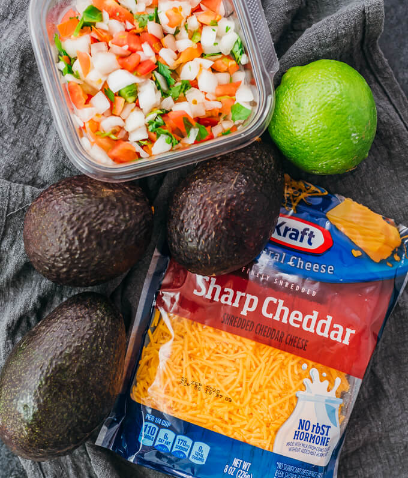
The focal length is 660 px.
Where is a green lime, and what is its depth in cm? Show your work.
Pixel: (324, 117)
Edge pixels: (318, 61), (330, 173)
Span in pixels = √((330 − 318)² + (173 − 61)²) = 113 px
Physical span ≈ 6.6 cm
Distance from the camera = focal length × physical span ÷ span in pixels = 660 × 6.6 ÷ 113 = 38.5 cm
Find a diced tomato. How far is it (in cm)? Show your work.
Pixel: (123, 152)
Edge pixels: (108, 152), (137, 153)
Span in pixels = √((137 − 108)² + (153 − 152)²) = 29 px
Physical span ≈ 1.6 cm
Distance from the camera = focal length × physical span ÷ span in pixels = 660 × 1.6 ÷ 29 = 36.4 cm
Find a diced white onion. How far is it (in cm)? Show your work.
Pixel: (121, 80)
Edge pixels: (107, 82), (140, 77)
Span in pixels = √((140 − 107)² + (82 − 77)²) = 33 px
Physical span ≈ 1.8 cm
Distance from the camera = focal length × physical span ÷ span in pixels = 660 × 1.8 ÷ 33 = 36.0 cm
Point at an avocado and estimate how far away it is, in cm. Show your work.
Pixel: (225, 210)
Edge pixels: (184, 265), (269, 152)
Span in pixels = √((269 − 184)² + (265 − 152)²) = 141 px
Physical span ≈ 8.3 cm
Distance from the camera = focal length × physical span ÷ span in pixels = 660 × 8.3 ÷ 141 = 38.9 cm
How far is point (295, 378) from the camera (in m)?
0.417
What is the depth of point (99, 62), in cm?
37.1
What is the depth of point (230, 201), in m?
0.377
